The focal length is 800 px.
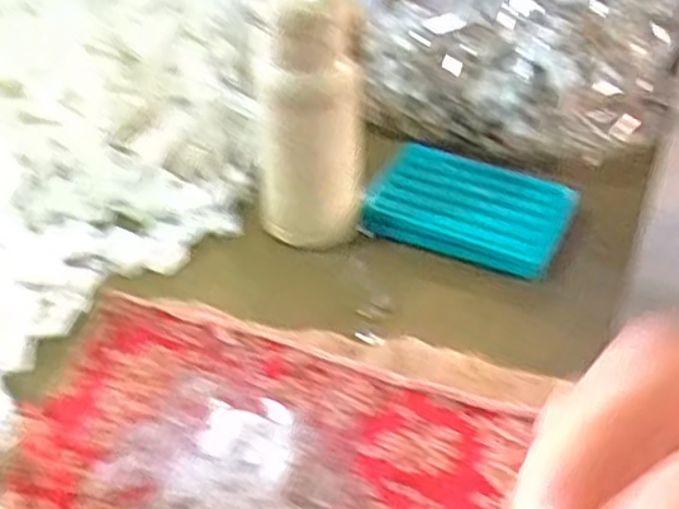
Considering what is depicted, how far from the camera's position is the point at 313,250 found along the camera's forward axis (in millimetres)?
554

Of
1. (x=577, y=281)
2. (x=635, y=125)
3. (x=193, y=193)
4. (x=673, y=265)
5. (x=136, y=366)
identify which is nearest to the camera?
(x=136, y=366)

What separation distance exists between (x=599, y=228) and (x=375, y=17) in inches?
10.61

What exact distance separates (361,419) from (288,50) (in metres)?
0.217

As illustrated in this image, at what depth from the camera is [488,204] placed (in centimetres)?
56.3

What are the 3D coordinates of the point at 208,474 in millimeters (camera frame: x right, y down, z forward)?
(-65, 109, 397)

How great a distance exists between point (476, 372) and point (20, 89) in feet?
1.377

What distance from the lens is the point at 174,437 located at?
0.417 m

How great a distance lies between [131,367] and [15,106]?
0.269 meters

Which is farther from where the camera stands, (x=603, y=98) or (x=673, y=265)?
(x=673, y=265)

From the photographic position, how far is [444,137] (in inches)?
25.66

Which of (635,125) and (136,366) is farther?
(635,125)

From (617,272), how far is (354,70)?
0.719 feet

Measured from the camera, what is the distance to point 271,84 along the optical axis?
0.483m

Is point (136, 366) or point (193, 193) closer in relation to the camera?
point (136, 366)

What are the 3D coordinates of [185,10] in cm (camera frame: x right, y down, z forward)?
(-12.8, -20.4, 67.0)

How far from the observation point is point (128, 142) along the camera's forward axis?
613mm

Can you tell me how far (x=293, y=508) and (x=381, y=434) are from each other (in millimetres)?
62

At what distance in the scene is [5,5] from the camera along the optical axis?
654 mm

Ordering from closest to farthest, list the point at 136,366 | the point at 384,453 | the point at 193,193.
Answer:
the point at 384,453 → the point at 136,366 → the point at 193,193

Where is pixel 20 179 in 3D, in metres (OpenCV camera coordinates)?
(-0.229, -0.054, 0.581)

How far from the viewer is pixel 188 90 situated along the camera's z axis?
64.1 cm

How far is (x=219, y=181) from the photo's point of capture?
60.7cm
